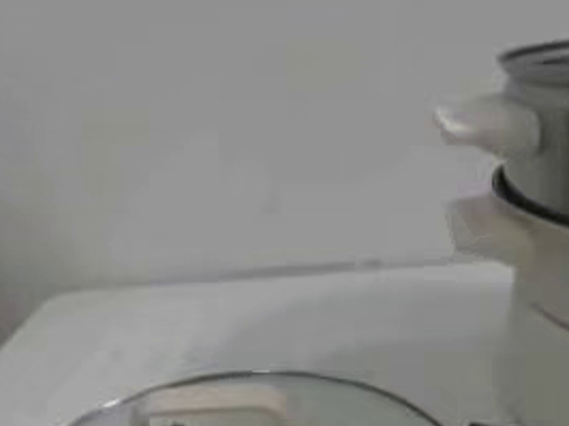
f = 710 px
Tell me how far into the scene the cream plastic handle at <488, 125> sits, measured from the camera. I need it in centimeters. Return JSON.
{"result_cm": 35.8}

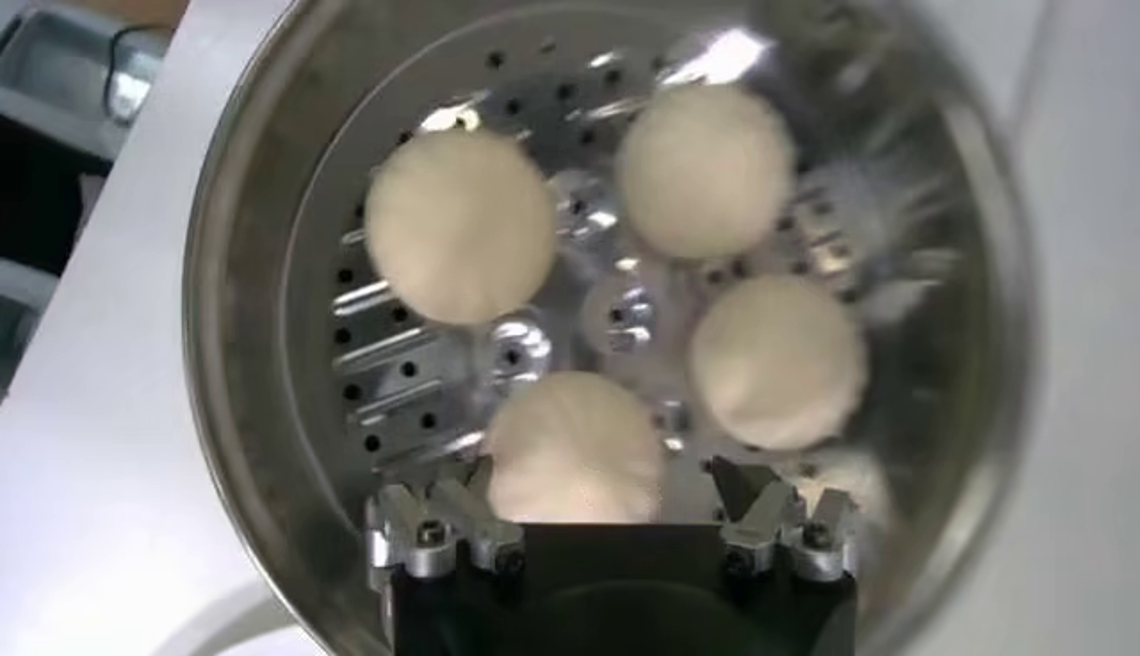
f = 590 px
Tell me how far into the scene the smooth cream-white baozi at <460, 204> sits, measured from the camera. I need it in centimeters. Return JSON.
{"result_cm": 20.4}

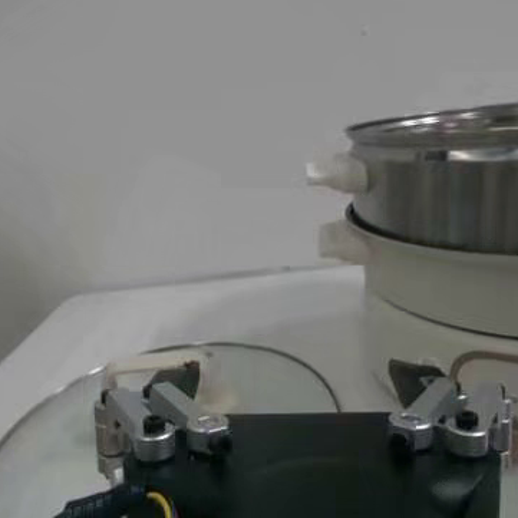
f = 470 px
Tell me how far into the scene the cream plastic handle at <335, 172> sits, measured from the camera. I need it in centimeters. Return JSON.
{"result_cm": 36.5}

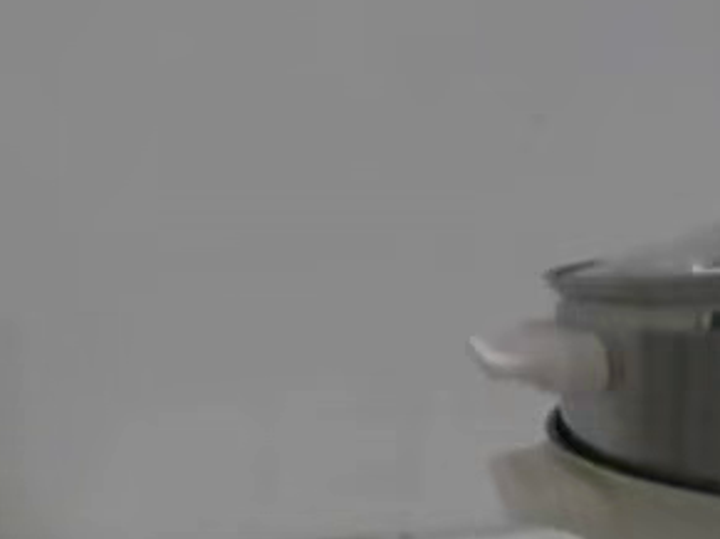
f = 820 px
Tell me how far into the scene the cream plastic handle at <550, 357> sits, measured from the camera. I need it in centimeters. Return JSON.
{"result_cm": 32.3}

